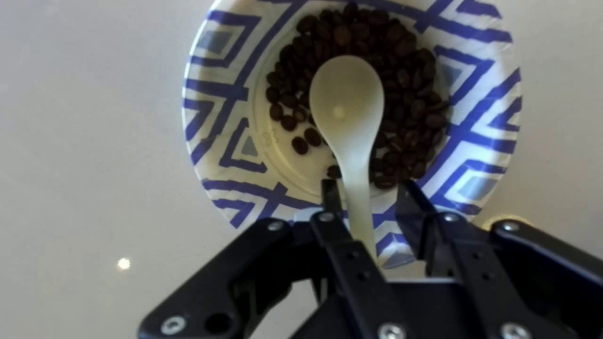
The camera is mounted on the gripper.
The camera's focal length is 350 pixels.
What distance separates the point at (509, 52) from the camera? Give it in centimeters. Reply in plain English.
That's 14.9 cm.
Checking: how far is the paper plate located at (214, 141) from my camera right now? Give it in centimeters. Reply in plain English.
Looks like 17.1 cm.
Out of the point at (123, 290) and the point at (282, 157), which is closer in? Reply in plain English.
The point at (282, 157) is closest.
